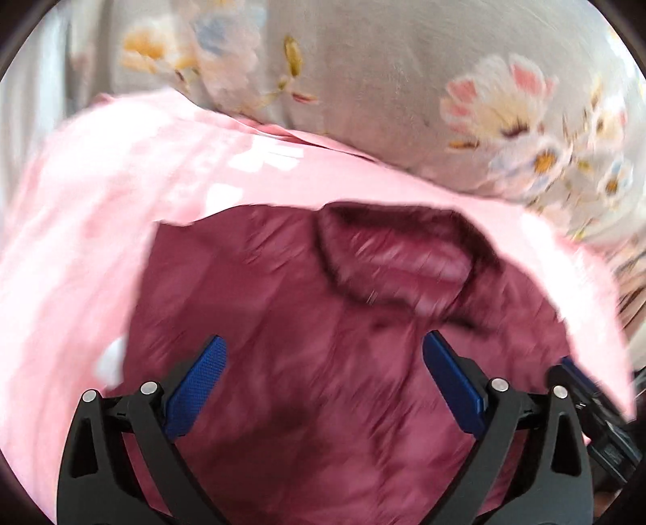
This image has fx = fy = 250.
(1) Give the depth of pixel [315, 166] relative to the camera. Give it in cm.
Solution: 36.0 centimetres
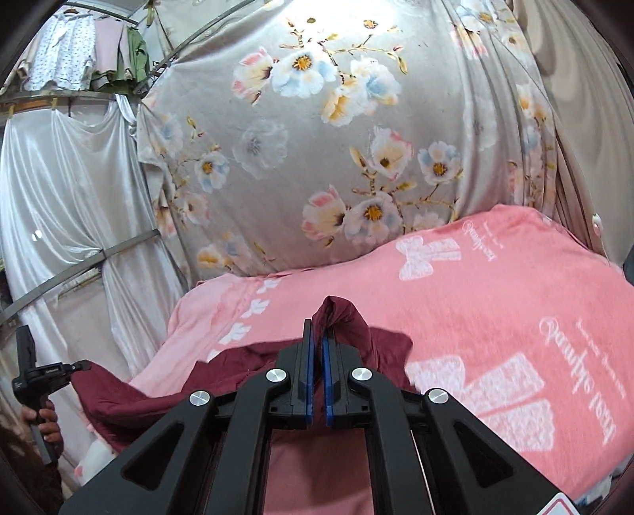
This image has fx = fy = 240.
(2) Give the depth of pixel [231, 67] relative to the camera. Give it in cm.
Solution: 64.1 centimetres
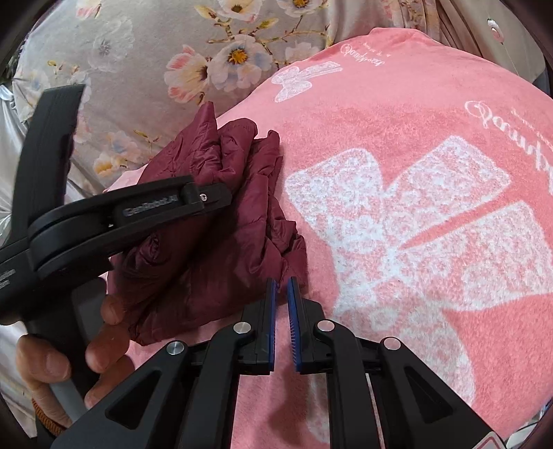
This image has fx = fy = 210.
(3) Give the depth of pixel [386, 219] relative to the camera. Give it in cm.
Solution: 15.8 centimetres
